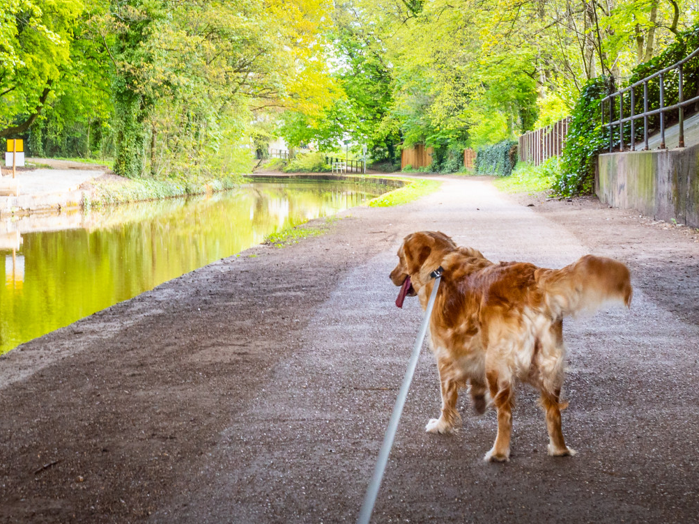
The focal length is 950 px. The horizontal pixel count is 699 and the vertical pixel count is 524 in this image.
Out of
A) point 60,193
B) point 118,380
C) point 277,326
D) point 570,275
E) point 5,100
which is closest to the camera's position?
point 570,275

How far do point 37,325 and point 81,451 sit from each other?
4.79 m

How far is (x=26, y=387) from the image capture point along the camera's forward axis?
17.4 feet

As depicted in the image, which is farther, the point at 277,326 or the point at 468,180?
the point at 468,180

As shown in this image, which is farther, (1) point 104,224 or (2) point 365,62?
(2) point 365,62

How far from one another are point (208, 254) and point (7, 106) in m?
28.6

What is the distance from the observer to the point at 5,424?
4530 mm

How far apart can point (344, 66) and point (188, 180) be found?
36205mm

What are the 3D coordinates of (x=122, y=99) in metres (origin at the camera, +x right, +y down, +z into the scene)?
(-8.37, -5.97, 33.90)

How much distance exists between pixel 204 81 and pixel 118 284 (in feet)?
78.7

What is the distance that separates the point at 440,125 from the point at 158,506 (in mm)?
57206

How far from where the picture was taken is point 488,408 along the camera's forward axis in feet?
16.4

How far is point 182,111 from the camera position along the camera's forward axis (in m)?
35.3

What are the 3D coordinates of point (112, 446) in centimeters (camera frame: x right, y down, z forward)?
(-107, 83, 422)

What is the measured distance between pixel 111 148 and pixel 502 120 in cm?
2184

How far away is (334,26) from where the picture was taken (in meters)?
67.2

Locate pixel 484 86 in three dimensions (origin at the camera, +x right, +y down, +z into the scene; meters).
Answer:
(6.27, -8.51, 46.97)

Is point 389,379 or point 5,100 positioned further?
point 5,100

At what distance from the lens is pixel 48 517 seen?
132 inches

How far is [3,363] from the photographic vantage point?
5.89 meters

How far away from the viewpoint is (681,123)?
1597cm

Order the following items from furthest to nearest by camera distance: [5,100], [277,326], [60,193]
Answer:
[5,100] → [60,193] → [277,326]

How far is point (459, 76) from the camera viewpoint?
1715 inches
